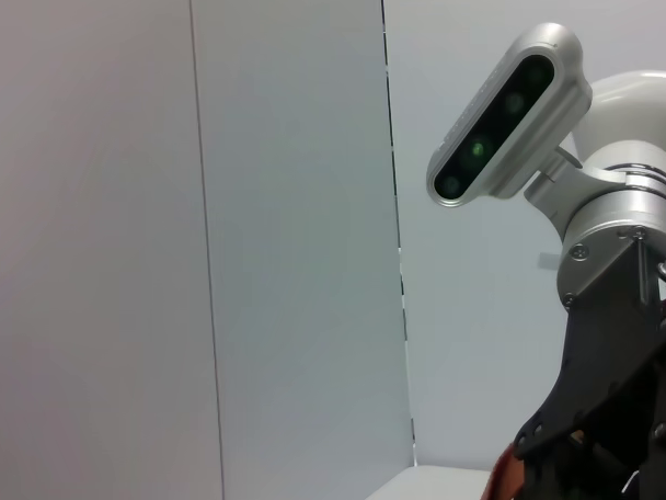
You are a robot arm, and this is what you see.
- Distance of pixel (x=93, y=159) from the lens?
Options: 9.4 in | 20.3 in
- 20.3 in
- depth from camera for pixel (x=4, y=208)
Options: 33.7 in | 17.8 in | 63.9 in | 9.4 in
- 17.8 in
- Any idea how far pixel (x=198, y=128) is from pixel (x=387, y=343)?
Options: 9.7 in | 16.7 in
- 16.7 in
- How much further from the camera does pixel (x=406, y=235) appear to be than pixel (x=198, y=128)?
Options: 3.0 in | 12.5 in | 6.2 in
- 12.5 in
